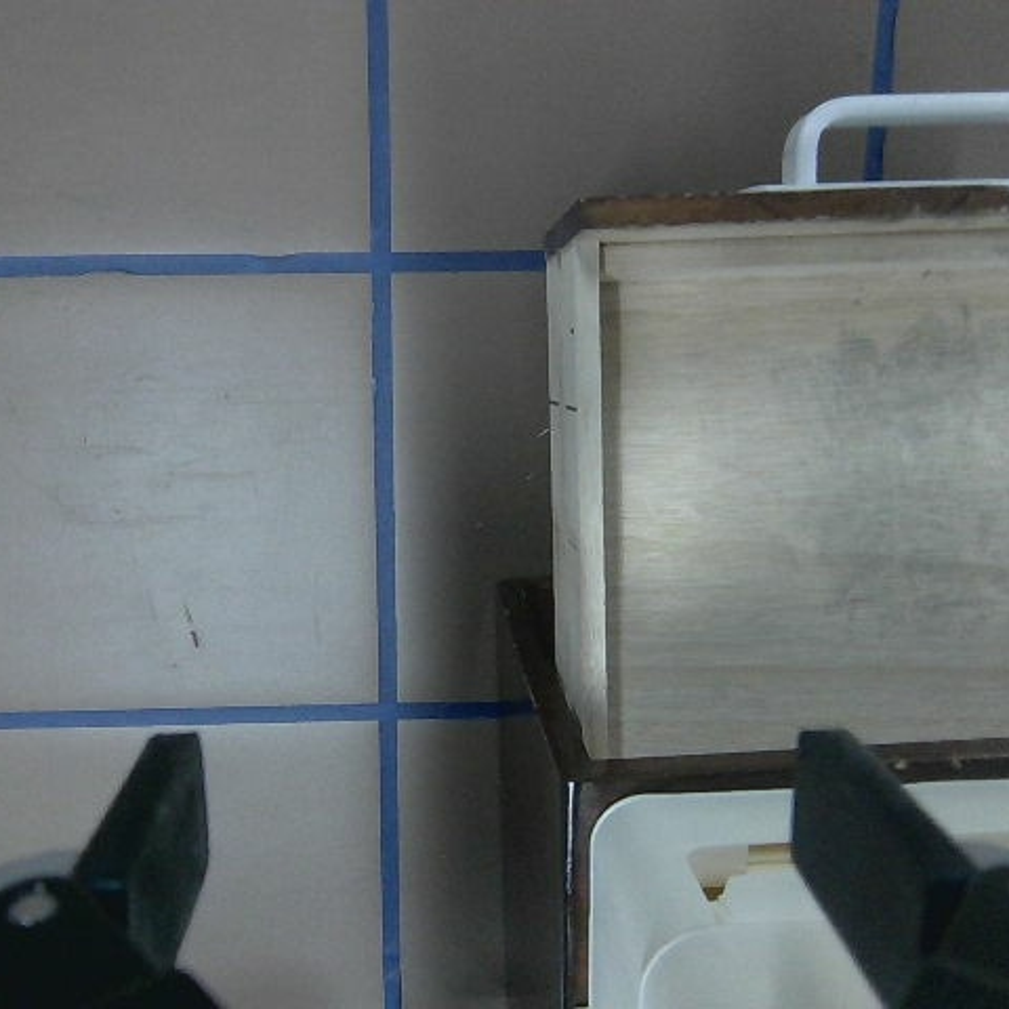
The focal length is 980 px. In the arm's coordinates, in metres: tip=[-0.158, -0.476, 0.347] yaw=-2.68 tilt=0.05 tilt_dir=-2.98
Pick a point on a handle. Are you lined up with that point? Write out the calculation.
Handle: pixel (974, 106)
Where the gripper would land: (438, 432)
Offset right in the picture ≈ 0.211 m
Offset up in the picture ≈ 0.137 m
Picture right, in the arm's axes = (cos(yaw), sin(yaw)) = (cos(-2.68), sin(-2.68)) = (-0.895, -0.445)
Picture up, in the arm's axes = (-sin(yaw), cos(yaw)) = (0.445, -0.895)
Move = offset right × picture right + offset up × picture up = 0.211 × (-0.895, -0.445) + 0.137 × (0.445, -0.895) = (-0.128, -0.217) m
New position = tip + move = (-0.158, -0.476) + (-0.128, -0.217) = (-0.286, -0.693) m
Length of the move = √((-0.128)² + (-0.217)²) = 0.252 m
Lined up (within 0.02 m)? 0.252 ≥ 0.02, so no
